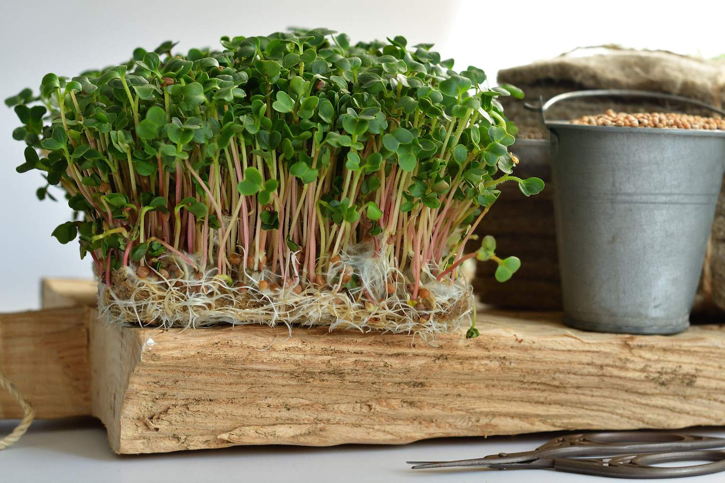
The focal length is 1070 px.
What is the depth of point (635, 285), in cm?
35.9
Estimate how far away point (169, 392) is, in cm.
31.3
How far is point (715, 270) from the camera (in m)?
0.400
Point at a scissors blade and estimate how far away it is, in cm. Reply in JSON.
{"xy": [477, 461], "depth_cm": 31.6}
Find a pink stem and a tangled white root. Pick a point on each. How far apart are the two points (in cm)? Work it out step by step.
Pink stem: pixel (174, 251), depth ~ 31.2 cm
Tangled white root: pixel (284, 302), depth ~ 31.8 cm
Gap in the image plane ~ 3.5 cm
Depth gap = 31.8 - 31.2 = 0.6 cm
Straight-line distance = sqrt(gap in the image plane**2 + depth gap**2) = sqrt(3.5**2 + 0.6**2) = 3.6 cm
